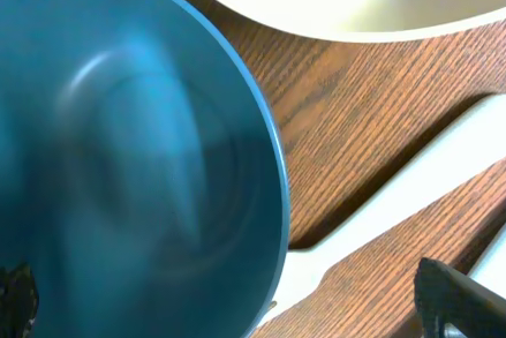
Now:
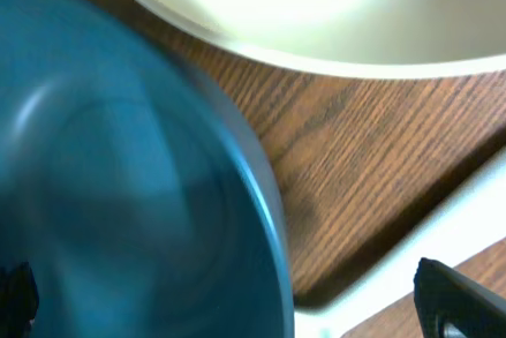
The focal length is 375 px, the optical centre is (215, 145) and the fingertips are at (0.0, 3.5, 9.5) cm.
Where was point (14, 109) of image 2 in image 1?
[68, 77]
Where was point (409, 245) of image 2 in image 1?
[381, 196]
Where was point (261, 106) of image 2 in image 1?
[271, 83]
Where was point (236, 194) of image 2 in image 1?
[247, 153]
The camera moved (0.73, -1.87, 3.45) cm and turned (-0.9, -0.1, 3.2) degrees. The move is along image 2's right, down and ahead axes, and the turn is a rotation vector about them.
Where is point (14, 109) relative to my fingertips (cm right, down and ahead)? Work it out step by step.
Match in image 1: (68, 77)
Lens distortion: small
With the camera's turn undone = (68, 77) rotated by (0.9, 0.1, -3.2) degrees = (65, 79)
Parallax in x = 65 - 14 = 51 px
Pixels from centre = 65 - 215 = -150 px
Depth = (focal length · move right - pixels from centre · move ahead) / parallax = (375 · 0.73 - (-150) · 3.45) / 51 = (273.75 - (-517.5)) / 51 = 791.25 / 51 = 15.5 cm
Right of the camera = (x - centre x) · depth / focal length = (14 - 215) · 15.5 / 375 = -8.3 cm
Down from the camera = (y - centre y) · depth / focal length = (109 - 145) · 15.5 / 375 = -1.5 cm
From the fingertips = (right, down, depth) - fingertips = (-8.3, -1.5, 15.5) - (0.0, 3.5, 9.5) = (-8.3, -5.0, 6.0) cm
Would closing now pinch that exact spot? no
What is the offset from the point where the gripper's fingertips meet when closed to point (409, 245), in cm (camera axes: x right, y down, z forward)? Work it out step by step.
Match in image 1: (381, 196)
Lens distortion: small
With the camera's turn undone = (381, 196) rotated by (0.9, 0.1, -3.2) degrees = (384, 181)
Parallax in y = 181 - 245 = -64 px
Pixels from centre = 181 - 145 = 36 px
Depth = (focal length · move down - pixels from centre · move ahead) / parallax = (375 · (-1.87) - 36 · 3.45) / (-64) = (-701.25 - 124.2) / (-64) = -825.45 / (-64) = 12.9 cm
Right of the camera = (x - centre x) · depth / focal length = (409 - 215) · 12.9 / 375 = 6.7 cm
Down from the camera = (y - centre y) · depth / focal length = (245 - 145) · 12.9 / 375 = 3.4 cm
From the fingertips = (right, down, depth) - fingertips = (6.7, 3.4, 12.9) - (0.0, 3.5, 9.5) = (6.7, -0.1, 3.4) cm
Would closing now pinch that exact spot? no
